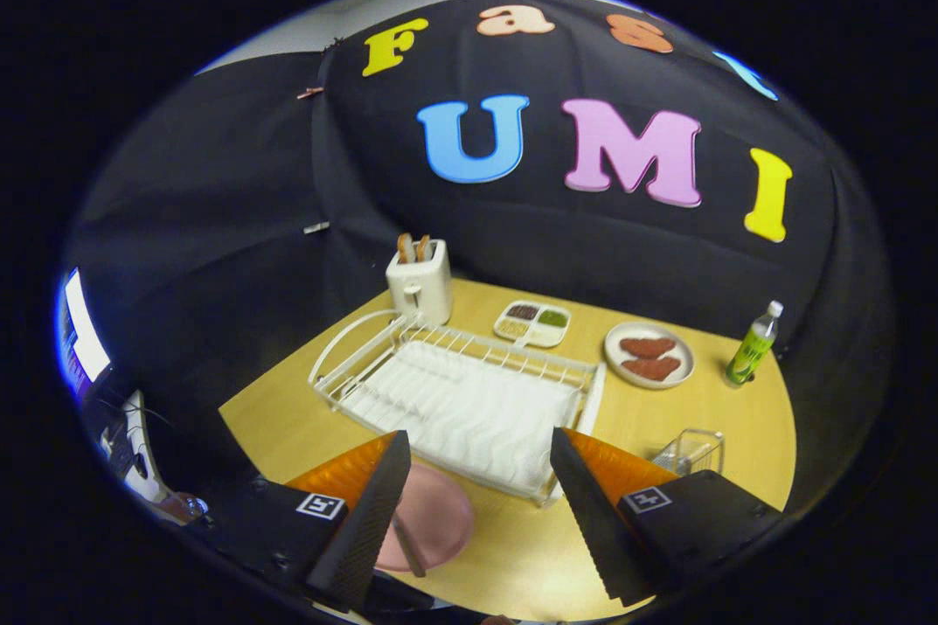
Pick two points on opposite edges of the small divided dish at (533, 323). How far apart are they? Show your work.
Actual size ~ 15.5 cm
Edge pixels: (499, 317), (566, 331)
Size in pixels = sqrt((566 - 499)**2 + (331 - 317)**2) = 68 px
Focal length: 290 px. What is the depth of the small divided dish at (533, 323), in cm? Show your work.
Distance from the camera = focal length * actual size / size in pixels = 290 * 15.5 / 68 = 66.1 cm
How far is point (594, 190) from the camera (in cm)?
58.5
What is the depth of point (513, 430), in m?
0.39
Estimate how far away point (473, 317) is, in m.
0.69
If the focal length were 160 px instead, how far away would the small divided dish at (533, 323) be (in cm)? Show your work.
Distance from the camera = focal length * actual size / size in pixels = 160 * 15.5 / 68 = 36.5 cm
